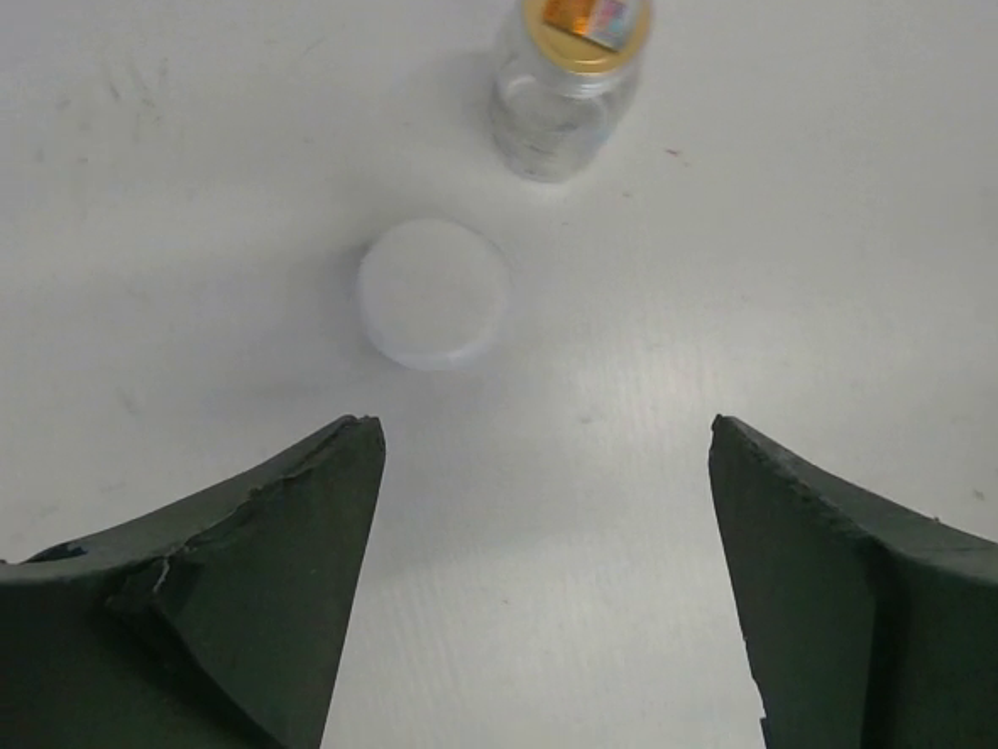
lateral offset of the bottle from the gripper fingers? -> 0.8 centimetres to the right
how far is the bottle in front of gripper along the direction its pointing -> 10.5 centimetres
